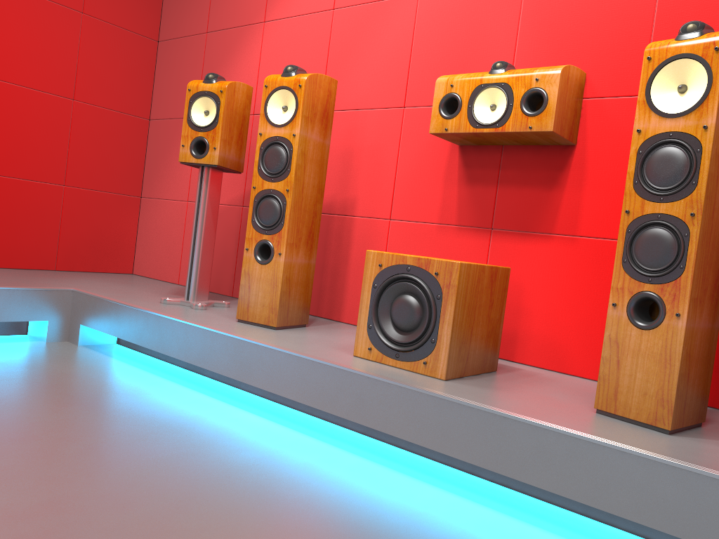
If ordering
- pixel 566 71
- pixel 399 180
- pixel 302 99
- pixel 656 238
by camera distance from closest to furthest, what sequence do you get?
pixel 656 238
pixel 566 71
pixel 302 99
pixel 399 180

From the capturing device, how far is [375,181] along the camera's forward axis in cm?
284

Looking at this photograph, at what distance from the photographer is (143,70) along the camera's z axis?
3925 millimetres

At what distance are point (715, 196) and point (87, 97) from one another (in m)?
3.37

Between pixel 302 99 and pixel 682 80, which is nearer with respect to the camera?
pixel 682 80

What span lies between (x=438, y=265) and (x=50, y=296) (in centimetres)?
191

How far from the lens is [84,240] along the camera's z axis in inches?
148

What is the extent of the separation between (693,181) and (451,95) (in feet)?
3.36

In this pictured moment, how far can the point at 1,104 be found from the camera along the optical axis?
3320 millimetres

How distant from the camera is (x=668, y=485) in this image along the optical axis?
1.31 m

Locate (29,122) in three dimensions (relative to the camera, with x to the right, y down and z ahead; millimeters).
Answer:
(-1822, -813, 3441)

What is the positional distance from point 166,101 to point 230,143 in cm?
134

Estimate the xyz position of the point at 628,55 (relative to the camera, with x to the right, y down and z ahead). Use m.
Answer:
(0.94, -0.75, 2.17)

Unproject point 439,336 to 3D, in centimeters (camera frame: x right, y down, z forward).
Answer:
(24, 20, 188)

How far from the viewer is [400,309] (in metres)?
1.97

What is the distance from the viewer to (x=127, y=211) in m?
3.96

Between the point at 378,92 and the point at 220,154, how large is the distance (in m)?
0.77

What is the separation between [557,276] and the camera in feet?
7.52

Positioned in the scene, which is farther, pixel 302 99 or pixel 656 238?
pixel 302 99

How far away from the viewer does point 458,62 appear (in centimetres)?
260

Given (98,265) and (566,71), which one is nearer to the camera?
(566,71)

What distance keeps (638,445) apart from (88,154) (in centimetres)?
340

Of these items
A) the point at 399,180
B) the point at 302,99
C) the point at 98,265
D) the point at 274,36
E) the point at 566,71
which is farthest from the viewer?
the point at 98,265
